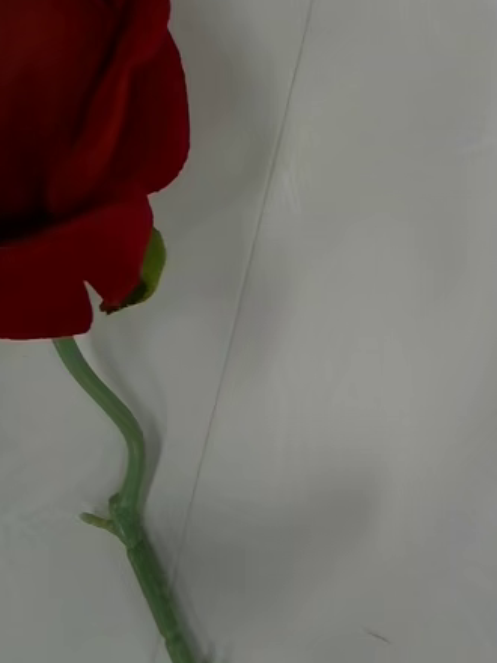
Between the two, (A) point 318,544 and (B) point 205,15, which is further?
(A) point 318,544

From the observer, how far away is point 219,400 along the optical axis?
0.473 ft

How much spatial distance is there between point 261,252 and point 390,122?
0.038 meters

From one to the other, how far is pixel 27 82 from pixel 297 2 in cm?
6.0

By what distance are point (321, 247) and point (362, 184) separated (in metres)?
0.016

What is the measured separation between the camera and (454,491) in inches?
5.75

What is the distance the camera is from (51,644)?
172mm

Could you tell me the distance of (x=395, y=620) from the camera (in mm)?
159

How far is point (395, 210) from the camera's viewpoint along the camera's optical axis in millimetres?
127

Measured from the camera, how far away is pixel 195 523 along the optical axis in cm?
15.5

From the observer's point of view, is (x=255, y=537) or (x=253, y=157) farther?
(x=255, y=537)

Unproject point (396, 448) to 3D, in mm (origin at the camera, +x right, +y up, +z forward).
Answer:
(35, -28, 144)

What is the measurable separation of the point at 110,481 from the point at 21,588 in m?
0.046

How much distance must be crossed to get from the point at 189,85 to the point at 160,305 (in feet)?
0.161

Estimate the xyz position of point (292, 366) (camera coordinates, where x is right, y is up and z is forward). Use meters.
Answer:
(0.010, -0.008, 0.140)

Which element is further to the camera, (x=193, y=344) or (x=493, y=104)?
(x=193, y=344)

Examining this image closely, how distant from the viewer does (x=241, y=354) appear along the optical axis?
0.460 feet

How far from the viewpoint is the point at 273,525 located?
0.153 m

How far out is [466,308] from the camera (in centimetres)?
13.2

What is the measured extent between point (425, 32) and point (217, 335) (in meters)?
0.077

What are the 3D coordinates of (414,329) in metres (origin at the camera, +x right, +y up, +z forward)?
(0.037, 0.001, 0.135)
